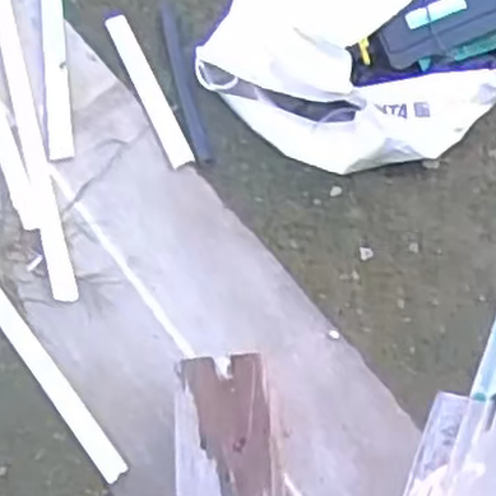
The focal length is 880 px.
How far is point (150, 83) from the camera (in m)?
1.179
